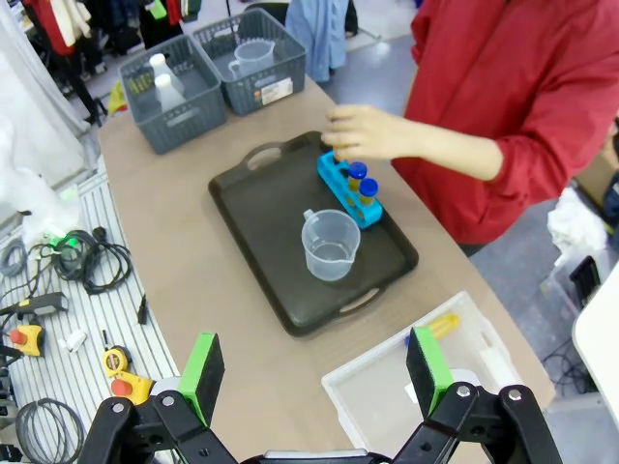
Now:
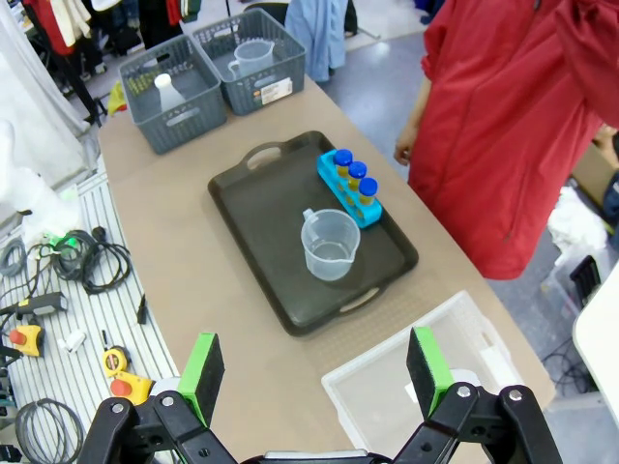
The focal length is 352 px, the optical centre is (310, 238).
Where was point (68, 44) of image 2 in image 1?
[68, 44]
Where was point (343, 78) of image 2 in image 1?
[344, 79]
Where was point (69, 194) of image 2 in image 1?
[69, 195]
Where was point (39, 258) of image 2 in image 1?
[39, 258]
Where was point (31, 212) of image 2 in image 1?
[31, 212]
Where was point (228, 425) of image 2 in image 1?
[228, 425]
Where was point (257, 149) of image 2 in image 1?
[258, 149]
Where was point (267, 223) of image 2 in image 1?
[267, 224]
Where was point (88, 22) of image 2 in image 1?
[88, 22]
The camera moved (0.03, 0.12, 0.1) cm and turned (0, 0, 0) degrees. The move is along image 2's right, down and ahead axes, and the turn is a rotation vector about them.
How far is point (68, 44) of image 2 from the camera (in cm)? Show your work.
In image 1: (68, 44)
Lens distortion: too large to triangulate
Depth by eye ≈ 132.2 cm
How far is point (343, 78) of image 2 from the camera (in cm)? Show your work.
In image 1: (344, 79)
Lens distortion: too large to triangulate
Depth by eye ≈ 219.3 cm
